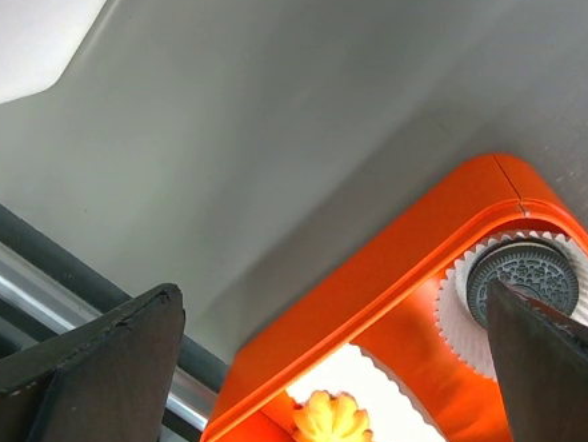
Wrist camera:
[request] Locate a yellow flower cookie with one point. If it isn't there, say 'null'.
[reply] (335, 423)
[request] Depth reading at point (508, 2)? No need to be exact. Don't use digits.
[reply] Eighteen centimetres.
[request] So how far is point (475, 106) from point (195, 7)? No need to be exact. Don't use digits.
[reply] Twelve centimetres.
